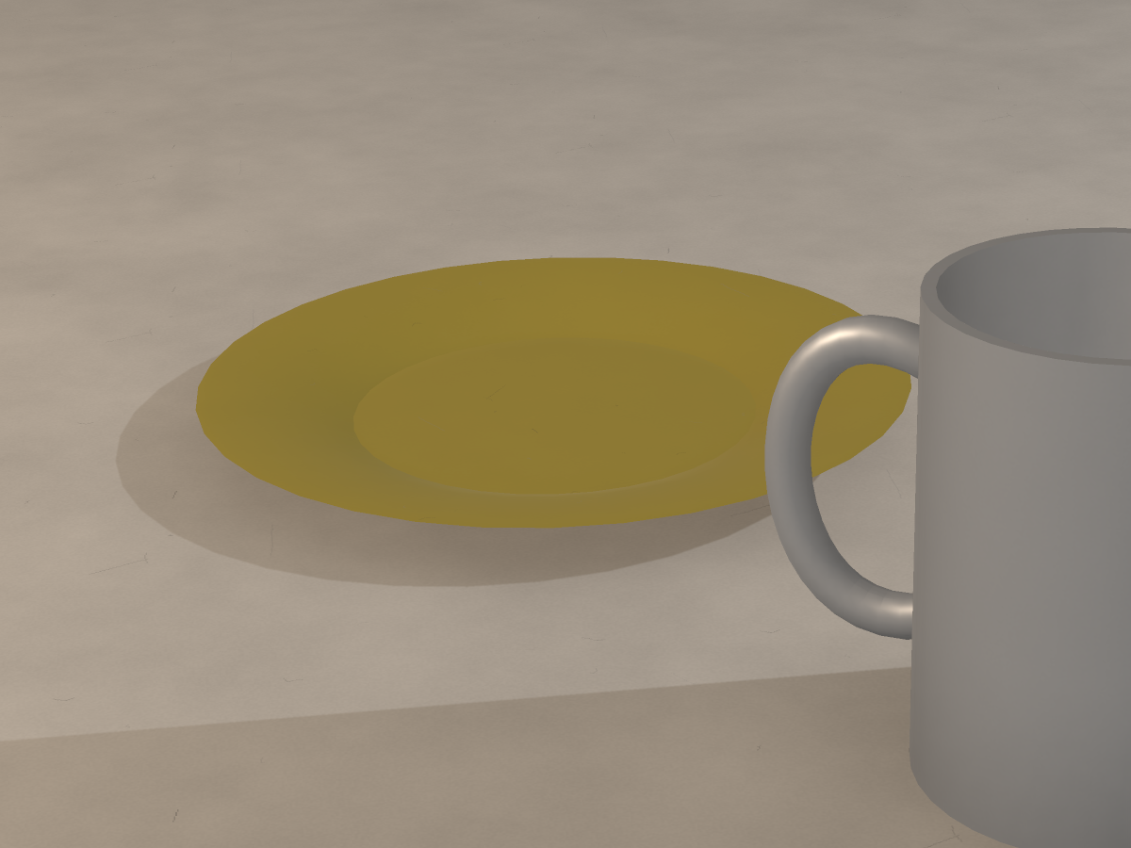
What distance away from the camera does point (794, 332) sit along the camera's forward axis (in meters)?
0.728

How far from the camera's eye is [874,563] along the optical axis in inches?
24.22

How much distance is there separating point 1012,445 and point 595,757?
0.122 metres

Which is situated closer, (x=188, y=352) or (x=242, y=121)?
(x=188, y=352)

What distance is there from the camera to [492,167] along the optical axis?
922 millimetres

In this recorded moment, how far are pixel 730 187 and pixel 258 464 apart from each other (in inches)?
11.59

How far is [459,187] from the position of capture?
2.958 ft

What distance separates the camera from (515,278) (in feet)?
2.539

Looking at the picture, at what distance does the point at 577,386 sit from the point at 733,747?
0.197 meters

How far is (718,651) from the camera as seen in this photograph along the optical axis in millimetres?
577

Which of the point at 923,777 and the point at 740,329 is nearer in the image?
the point at 923,777

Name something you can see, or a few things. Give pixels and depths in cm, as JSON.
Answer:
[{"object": "mug", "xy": [998, 530], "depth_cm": 47.6}]

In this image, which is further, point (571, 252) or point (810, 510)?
point (571, 252)

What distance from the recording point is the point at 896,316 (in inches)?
30.30

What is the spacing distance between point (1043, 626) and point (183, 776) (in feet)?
0.600

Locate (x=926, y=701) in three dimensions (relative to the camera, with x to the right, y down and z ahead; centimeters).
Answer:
(7.3, 5.6, 51.0)

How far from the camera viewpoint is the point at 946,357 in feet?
1.563

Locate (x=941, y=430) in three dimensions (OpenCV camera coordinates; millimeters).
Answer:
(71, 1, 483)
